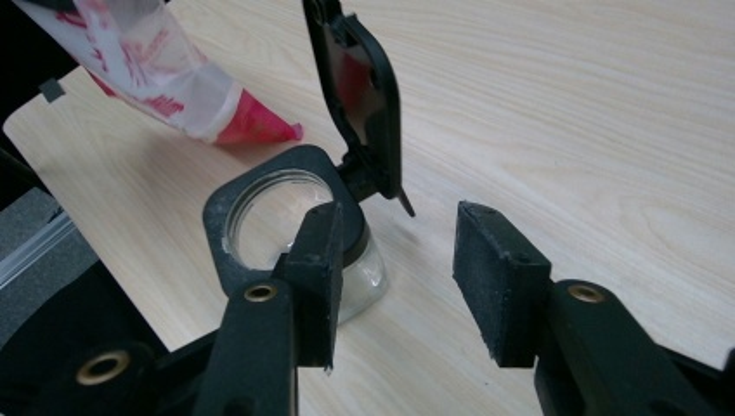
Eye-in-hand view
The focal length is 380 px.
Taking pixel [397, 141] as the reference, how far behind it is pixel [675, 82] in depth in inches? About 6 inches
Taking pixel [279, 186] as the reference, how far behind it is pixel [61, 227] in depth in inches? About 38 inches
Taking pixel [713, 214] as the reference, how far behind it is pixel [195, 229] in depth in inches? About 3 inches
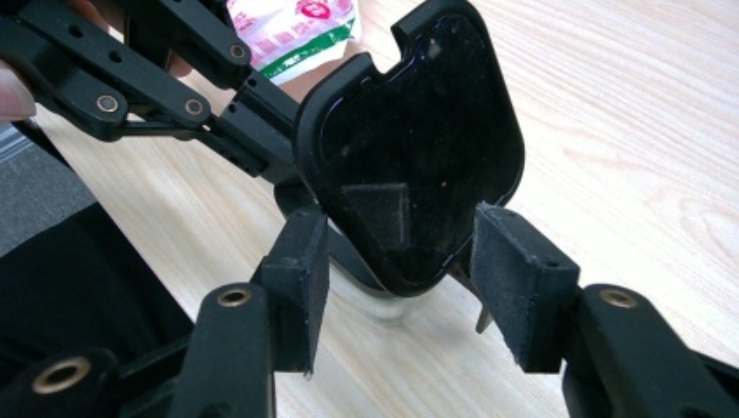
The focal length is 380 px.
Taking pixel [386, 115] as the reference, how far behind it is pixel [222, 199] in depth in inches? About 5 inches
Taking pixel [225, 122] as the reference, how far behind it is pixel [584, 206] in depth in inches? About 4 inches
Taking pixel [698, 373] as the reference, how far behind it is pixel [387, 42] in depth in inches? About 10 inches
